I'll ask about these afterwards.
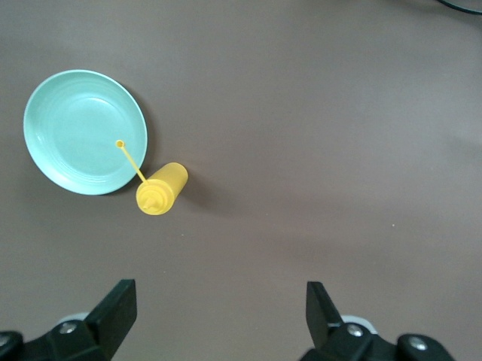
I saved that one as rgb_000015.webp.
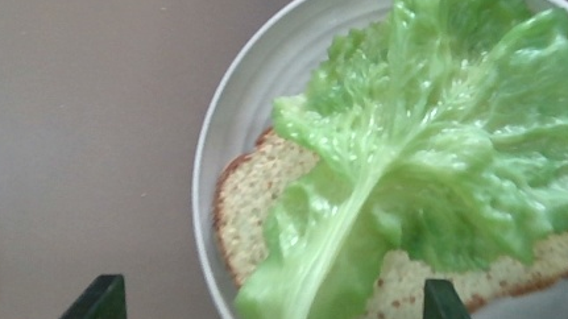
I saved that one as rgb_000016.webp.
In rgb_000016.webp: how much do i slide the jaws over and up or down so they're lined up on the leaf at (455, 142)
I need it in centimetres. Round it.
6 to the right / 4 up
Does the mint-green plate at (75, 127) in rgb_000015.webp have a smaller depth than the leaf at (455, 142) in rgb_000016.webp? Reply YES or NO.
NO.
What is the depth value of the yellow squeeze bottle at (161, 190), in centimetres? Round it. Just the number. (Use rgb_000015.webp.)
36
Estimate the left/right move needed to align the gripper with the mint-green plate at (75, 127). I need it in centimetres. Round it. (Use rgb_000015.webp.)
26 to the left
